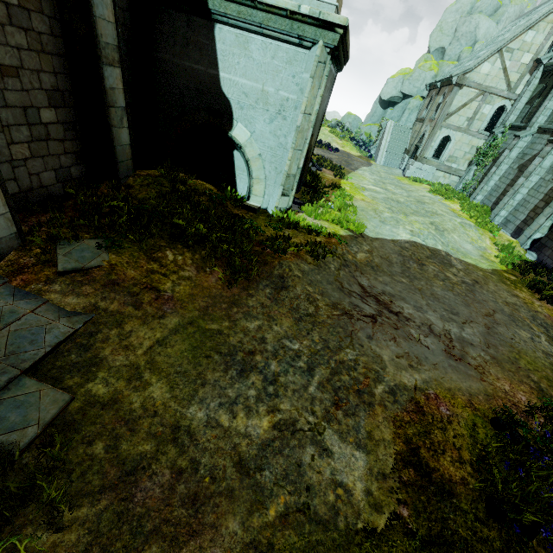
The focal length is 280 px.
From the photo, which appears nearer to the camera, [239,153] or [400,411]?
[400,411]

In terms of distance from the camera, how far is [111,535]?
8.85ft

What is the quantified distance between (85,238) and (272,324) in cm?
406

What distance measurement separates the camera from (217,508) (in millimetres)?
3031

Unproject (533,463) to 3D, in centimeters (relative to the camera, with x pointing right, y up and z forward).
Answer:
(397, -289, 427)

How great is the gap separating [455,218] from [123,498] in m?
17.3

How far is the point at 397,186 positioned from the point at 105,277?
67.6ft

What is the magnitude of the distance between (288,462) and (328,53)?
27.6 ft

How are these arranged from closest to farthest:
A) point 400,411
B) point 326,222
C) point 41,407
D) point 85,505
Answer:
point 85,505, point 41,407, point 400,411, point 326,222

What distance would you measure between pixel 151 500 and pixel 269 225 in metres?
6.43

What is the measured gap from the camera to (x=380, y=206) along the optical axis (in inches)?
511

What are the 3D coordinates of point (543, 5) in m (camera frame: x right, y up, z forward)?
(19.00, 19.24, 19.64)

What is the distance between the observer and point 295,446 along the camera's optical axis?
3.62 m

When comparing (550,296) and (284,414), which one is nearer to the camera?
(284,414)

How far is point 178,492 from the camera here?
308cm

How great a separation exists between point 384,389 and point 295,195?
9145mm

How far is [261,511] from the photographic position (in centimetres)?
306

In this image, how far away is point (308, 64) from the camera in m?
6.79

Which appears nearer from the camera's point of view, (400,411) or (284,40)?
(400,411)

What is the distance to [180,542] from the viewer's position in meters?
2.77

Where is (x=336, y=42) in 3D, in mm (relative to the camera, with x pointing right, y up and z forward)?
(1379, 5366, 6348)

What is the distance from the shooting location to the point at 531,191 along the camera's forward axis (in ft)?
51.5

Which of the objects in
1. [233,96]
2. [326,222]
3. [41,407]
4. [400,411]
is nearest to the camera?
[41,407]
